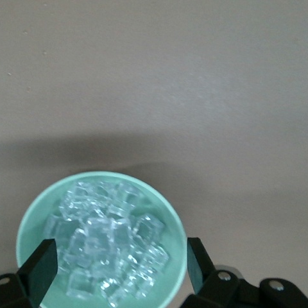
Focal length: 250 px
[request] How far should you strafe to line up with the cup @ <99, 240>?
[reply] About 2.3 centimetres to the left, I think.
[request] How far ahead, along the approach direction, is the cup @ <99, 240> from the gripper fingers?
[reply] About 5.9 centimetres.
